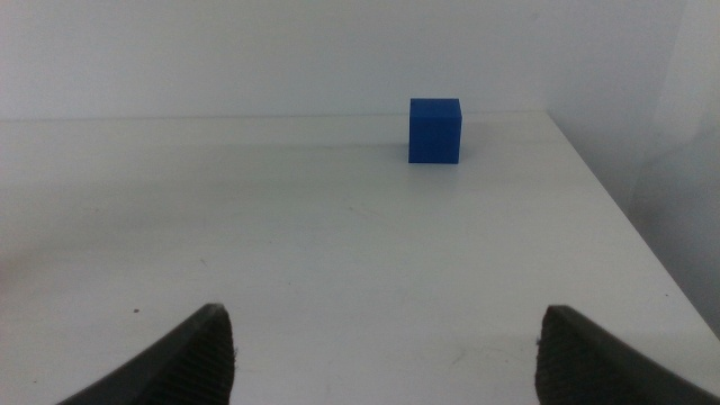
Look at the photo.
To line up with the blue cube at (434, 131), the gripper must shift right.
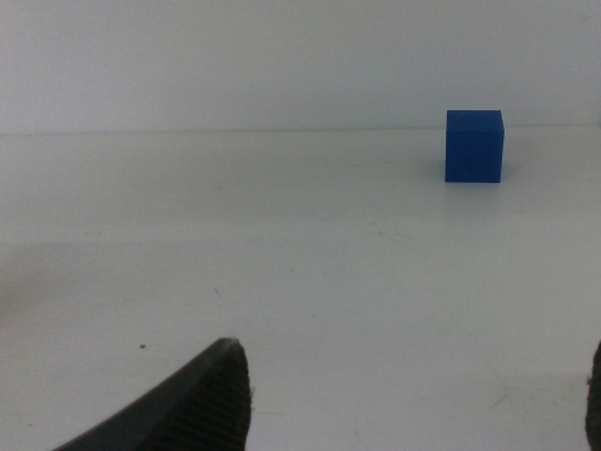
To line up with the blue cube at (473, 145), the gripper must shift right.
